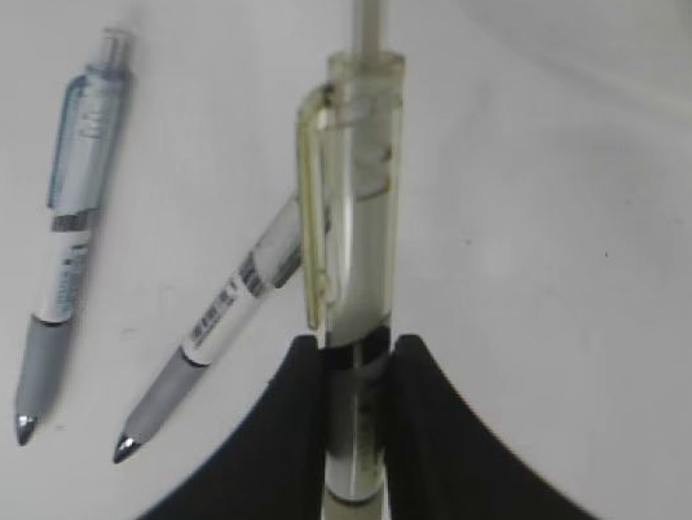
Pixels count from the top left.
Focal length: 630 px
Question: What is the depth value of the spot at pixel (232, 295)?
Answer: about 7.9 in

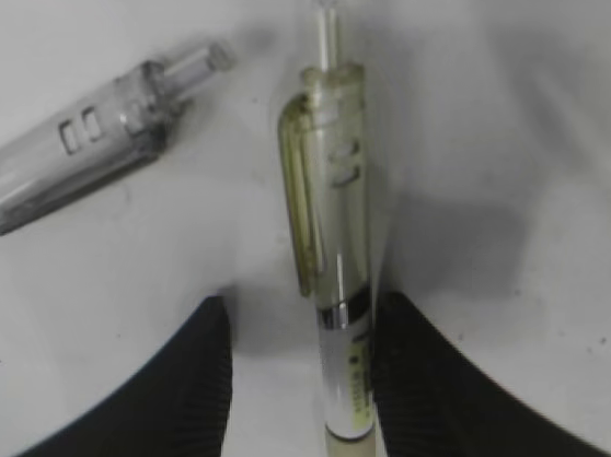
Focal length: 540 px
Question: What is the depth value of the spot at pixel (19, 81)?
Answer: about 3.9 in

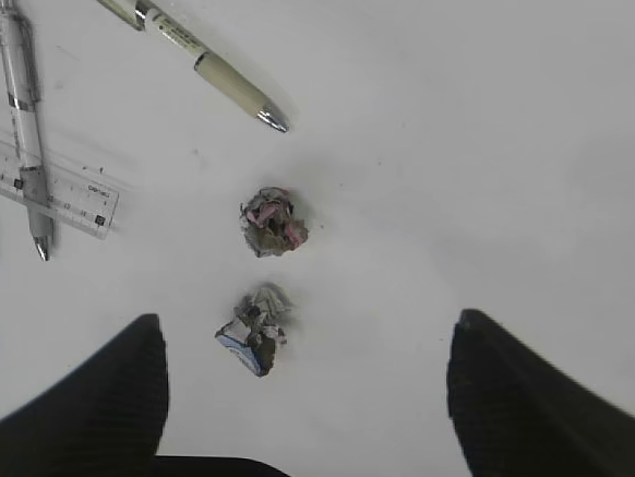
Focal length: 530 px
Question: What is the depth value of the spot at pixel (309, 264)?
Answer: about 11.7 in

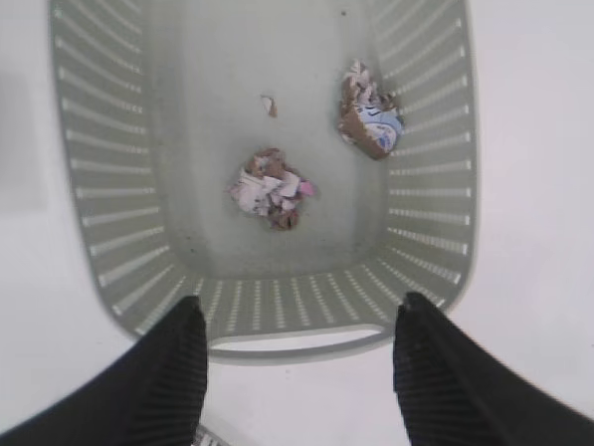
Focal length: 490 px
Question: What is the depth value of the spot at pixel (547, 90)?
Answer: about 11.1 in

